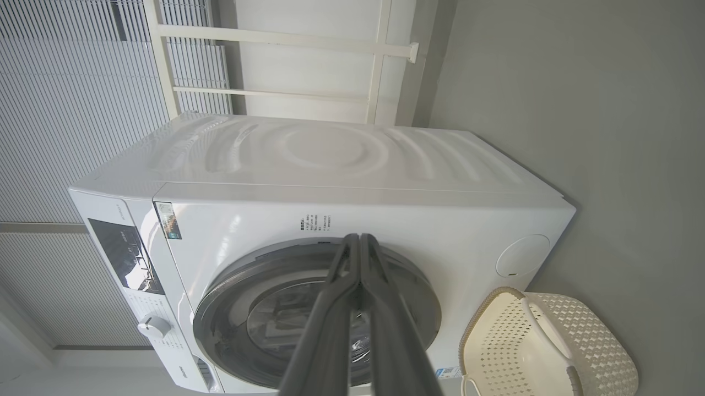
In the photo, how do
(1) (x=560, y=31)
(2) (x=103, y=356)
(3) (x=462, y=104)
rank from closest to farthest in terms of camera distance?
(1) (x=560, y=31) → (3) (x=462, y=104) → (2) (x=103, y=356)

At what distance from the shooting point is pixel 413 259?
46.2 centimetres

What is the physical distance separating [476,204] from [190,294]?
0.506 metres

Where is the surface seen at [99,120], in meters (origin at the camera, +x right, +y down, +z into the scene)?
(-1.085, -0.336, 1.128)

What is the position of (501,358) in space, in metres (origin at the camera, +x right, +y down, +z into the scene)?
(0.335, 0.356, 0.576)

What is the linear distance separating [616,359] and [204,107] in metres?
1.380

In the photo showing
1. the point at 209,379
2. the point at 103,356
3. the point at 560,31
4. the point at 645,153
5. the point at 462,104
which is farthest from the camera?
the point at 103,356

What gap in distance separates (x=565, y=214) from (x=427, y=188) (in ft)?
0.783

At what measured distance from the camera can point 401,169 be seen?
0.506 metres

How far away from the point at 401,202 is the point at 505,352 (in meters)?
0.454

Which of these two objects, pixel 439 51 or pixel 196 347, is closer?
pixel 196 347

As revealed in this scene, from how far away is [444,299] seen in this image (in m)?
0.530

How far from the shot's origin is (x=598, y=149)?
423 mm

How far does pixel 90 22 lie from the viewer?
947 millimetres

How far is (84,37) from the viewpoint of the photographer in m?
0.969

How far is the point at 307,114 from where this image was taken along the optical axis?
1142 millimetres

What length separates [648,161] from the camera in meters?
0.352

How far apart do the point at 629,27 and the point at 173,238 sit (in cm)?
75.3

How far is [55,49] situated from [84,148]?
41.6 centimetres

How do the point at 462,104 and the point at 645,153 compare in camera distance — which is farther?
the point at 462,104

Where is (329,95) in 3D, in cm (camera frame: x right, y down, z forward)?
(-8.4, -42.2, 111.0)

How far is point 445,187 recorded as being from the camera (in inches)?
18.22

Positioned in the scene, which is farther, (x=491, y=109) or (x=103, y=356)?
(x=103, y=356)
